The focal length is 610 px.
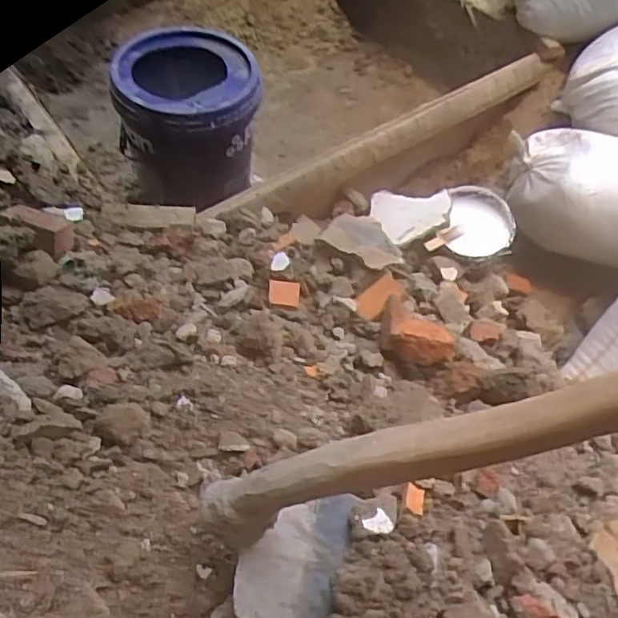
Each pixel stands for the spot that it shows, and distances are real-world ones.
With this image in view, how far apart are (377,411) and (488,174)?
93.1 cm

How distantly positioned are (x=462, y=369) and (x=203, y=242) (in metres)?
0.458

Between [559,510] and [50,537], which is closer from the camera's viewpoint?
[50,537]

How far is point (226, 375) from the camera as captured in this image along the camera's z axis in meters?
0.771

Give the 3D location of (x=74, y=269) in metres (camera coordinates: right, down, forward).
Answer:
(-0.341, -0.058, 0.881)

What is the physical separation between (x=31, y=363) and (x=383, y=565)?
18.59 inches

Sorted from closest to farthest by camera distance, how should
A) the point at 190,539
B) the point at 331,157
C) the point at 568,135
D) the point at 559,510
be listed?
the point at 190,539, the point at 559,510, the point at 331,157, the point at 568,135

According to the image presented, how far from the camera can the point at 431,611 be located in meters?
0.582

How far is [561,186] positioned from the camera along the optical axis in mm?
1240

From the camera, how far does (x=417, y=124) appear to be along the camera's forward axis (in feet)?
4.188

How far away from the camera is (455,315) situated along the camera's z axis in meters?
1.049

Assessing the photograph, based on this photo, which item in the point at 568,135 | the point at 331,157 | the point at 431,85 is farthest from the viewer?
the point at 431,85

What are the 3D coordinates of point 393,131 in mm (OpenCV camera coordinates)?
(176, -369, 1262)

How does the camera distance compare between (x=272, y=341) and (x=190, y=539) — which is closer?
(x=190, y=539)

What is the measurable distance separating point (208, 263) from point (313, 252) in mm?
212

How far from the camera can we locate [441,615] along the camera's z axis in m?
0.581

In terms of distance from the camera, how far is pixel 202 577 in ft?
2.004

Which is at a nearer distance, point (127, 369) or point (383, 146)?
point (127, 369)

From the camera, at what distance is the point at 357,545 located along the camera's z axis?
2.078ft

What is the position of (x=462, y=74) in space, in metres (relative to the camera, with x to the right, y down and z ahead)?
(0.442, -0.676, 1.753)

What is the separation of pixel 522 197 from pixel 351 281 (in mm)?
510

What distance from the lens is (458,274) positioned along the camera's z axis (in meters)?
1.248

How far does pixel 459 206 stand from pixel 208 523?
35.50 inches
